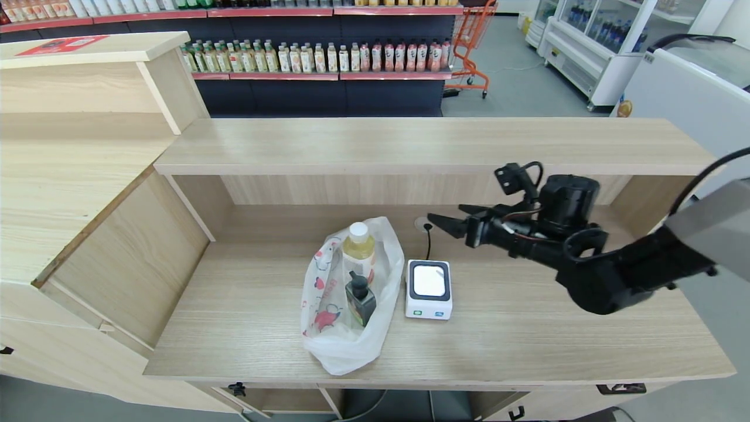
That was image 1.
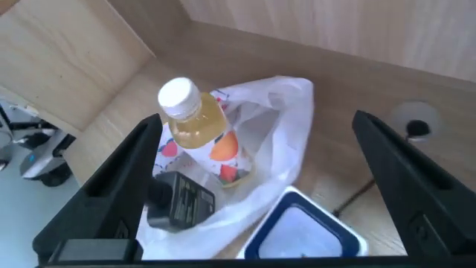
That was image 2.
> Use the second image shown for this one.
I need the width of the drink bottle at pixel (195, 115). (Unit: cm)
about 5.7 cm
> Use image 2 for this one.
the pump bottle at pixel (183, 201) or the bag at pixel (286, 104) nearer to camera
the pump bottle
